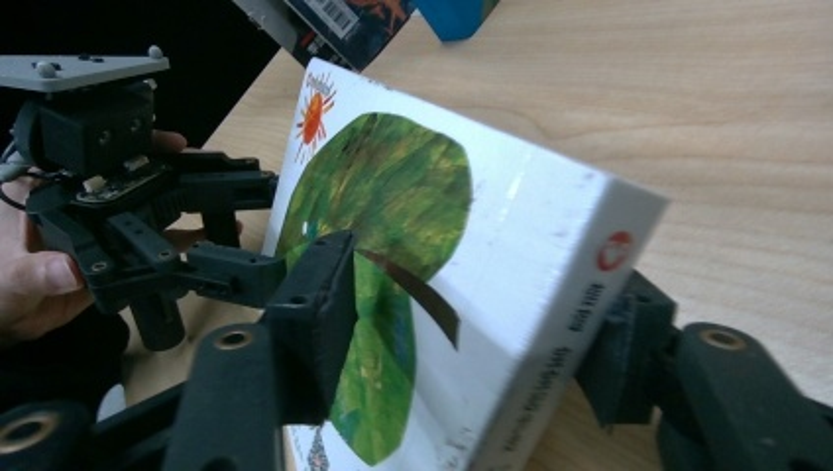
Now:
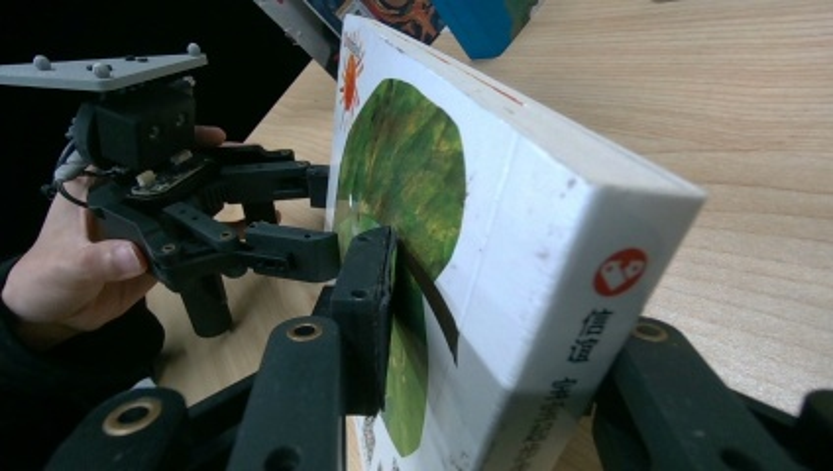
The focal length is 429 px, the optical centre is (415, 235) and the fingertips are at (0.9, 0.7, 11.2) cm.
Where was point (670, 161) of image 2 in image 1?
[645, 137]
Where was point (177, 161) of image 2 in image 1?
[132, 167]
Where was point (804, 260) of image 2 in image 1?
[780, 230]
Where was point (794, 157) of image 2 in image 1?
[769, 127]
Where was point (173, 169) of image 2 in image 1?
[127, 175]
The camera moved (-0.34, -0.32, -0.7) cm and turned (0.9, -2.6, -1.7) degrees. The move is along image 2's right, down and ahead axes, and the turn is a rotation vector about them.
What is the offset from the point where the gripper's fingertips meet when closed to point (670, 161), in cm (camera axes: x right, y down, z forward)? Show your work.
Match in image 1: (645, 137)
Lens distortion: small, but the shift is too small to rely on once the turn is undone
Estimated depth: about 15.0 cm
Right of the camera = (x - centre x) * depth / focal length = (670 - 415) * 15.0 / 429 = 8.9 cm
Down from the camera = (y - centre y) * depth / focal length = (161 - 235) * 15.0 / 429 = -2.6 cm
Offset = (right, down, depth) - fingertips = (8.9, -2.6, 15.0) - (0.9, 0.7, 11.2) = (8.0, -3.3, 3.8) cm
Would the fingertips close on that exact spot? no
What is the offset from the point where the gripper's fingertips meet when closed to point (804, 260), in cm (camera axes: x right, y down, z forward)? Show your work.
Match in image 1: (780, 230)
Lens distortion: small
Corrected for the turn = (780, 230) rotated by (-0.9, 2.6, 1.7) degrees = (815, 248)
Shift in y = 248 - 260 = -12 px
Pixels from centre = 248 - 235 = 13 px
Depth = (focal length * move down - pixels from centre * move ahead) / shift = (429 * (-0.32) - 13 * (-0.7)) / (-12) = (-137.28 - (-9.1)) / (-12) = -128.18 / (-12) = 10.7 cm
Right of the camera = (x - centre x) * depth / focal length = (804 - 415) * 10.7 / 429 = 9.7 cm
Down from the camera = (y - centre y) * depth / focal length = (260 - 235) * 10.7 / 429 = 0.6 cm
Offset = (right, down, depth) - fingertips = (9.7, 0.6, 10.7) - (0.9, 0.7, 11.2) = (8.8, -0.1, -0.5) cm
Would the fingertips close on that exact spot? no
